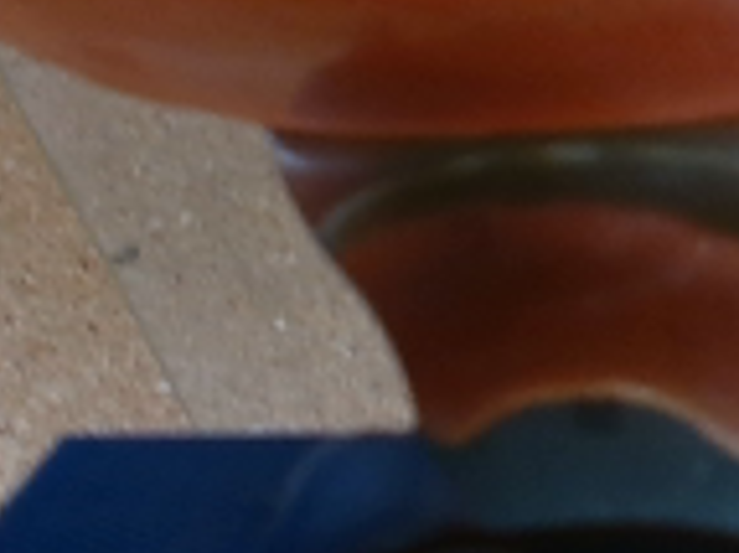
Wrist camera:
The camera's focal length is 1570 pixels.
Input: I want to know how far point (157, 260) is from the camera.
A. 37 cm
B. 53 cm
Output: A. 37 cm
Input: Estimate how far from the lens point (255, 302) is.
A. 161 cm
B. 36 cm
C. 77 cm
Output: B. 36 cm
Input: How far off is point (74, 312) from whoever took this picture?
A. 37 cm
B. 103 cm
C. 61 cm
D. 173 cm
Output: A. 37 cm
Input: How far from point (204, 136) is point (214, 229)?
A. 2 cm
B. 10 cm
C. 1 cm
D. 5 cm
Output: A. 2 cm
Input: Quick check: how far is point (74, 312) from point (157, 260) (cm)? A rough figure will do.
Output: 2 cm
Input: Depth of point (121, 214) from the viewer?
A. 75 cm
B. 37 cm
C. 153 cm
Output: B. 37 cm
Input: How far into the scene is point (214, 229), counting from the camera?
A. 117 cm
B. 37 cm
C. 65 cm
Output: B. 37 cm
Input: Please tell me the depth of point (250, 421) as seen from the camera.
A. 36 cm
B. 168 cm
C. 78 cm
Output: A. 36 cm
